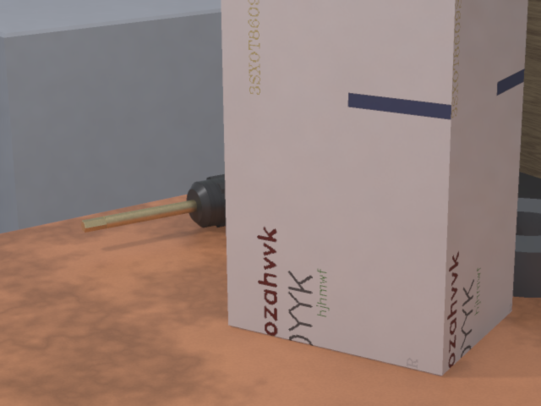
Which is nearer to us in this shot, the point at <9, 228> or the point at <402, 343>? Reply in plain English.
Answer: The point at <402, 343> is closest.
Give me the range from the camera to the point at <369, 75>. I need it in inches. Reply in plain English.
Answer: Looks like 16.0 inches.
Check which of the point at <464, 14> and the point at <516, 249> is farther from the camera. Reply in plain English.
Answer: Probably the point at <516, 249>.
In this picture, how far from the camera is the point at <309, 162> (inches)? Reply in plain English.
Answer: Its depth is about 16.8 inches.
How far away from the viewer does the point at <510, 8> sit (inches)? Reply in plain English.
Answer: Somewhere near 16.7 inches.
